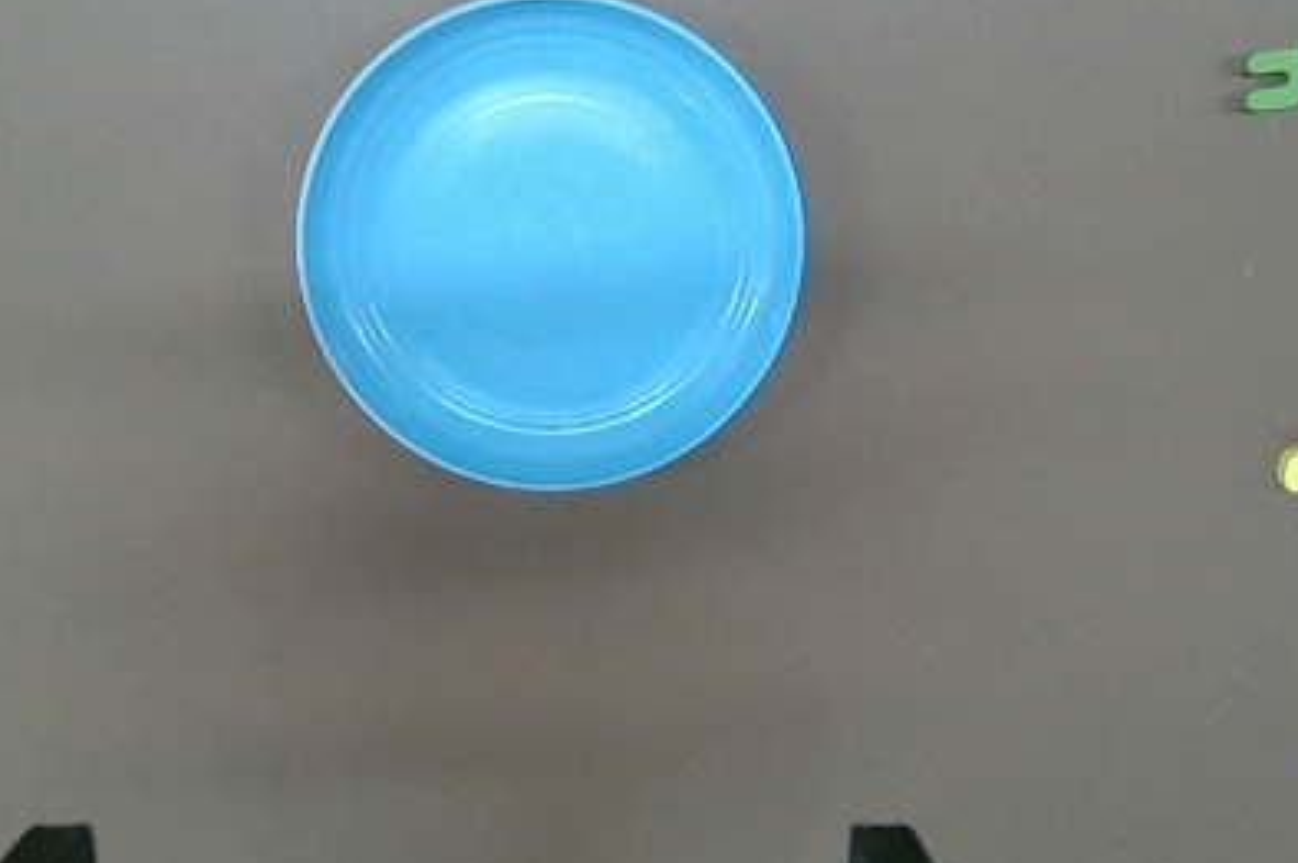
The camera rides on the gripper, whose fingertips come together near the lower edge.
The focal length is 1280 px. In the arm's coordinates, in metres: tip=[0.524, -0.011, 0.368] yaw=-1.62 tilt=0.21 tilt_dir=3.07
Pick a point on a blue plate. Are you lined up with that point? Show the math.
Blue plate: at (551, 205)
Where the gripper would land: (533, 258)
Gap right in the image ≈ 0.008 m
Gap up in the image ≈ 0.021 m
Image right, in the arm's axes = (cos(yaw), sin(yaw)) = (cos(-1.62), sin(-1.62)) = (-0.049, -0.999)
Image up, in the arm's axes = (-sin(yaw), cos(yaw)) = (0.999, -0.049)
Move = gap right × image right + gap up × image up = 0.008 × (-0.049, -0.999) + 0.021 × (0.999, -0.049) = (0.021, -0.009) m
Goal = tip + move = (0.524, -0.011) + (0.021, -0.009) = (0.545, -0.020) m
Length of the move = √(0.021² + (-0.009)²) = 0.023 m
Lined up (within 0.02 m)? 0.023 ≥ 0.02, so no
